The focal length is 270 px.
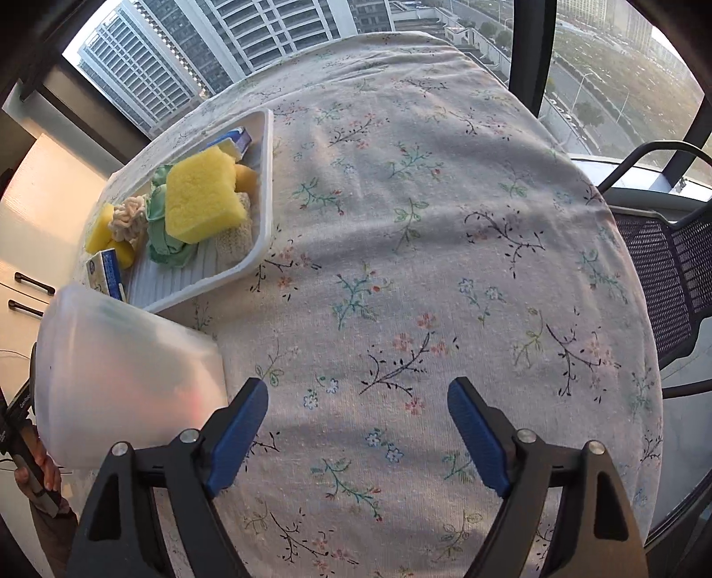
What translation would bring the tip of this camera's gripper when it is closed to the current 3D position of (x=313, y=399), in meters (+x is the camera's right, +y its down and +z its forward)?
(-0.027, 0.017, 0.025)

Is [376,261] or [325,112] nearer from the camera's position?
[376,261]

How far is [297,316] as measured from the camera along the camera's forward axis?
0.171 meters

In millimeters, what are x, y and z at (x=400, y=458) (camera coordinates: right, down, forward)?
(24, 83, 134)

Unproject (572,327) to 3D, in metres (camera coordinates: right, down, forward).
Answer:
(0.130, 0.011, 0.126)

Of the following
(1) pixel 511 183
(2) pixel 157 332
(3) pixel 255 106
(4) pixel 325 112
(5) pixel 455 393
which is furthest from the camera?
(3) pixel 255 106

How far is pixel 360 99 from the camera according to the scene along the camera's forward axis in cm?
22.0

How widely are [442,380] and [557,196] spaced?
0.514 ft

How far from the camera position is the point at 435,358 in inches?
5.68

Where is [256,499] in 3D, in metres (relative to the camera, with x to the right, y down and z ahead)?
(-0.069, 0.130, 0.144)

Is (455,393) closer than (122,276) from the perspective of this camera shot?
Yes

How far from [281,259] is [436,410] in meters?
0.138

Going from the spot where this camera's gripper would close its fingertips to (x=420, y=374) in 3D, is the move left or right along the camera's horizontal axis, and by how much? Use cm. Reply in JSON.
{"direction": "right", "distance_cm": 3.4}

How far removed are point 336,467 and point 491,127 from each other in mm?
278

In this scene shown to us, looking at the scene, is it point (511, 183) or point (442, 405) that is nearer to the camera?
point (442, 405)

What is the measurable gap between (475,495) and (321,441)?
0.096 meters

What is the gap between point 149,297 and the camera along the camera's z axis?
0.709ft

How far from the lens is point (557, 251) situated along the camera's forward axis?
0.140 m

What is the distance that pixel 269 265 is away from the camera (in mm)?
184

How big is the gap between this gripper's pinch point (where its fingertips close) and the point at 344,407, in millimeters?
29

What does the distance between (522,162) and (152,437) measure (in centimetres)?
30.0

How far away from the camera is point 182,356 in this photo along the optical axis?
14.0 centimetres

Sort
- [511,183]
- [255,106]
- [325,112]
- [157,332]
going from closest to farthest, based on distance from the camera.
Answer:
[157,332] → [511,183] → [325,112] → [255,106]

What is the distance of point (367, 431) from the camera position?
0.464 feet

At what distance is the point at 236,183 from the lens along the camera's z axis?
18.3cm

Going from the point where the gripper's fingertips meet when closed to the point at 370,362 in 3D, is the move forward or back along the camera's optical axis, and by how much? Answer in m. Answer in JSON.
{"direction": "forward", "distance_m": 0.023}

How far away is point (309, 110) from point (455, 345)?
27.0cm
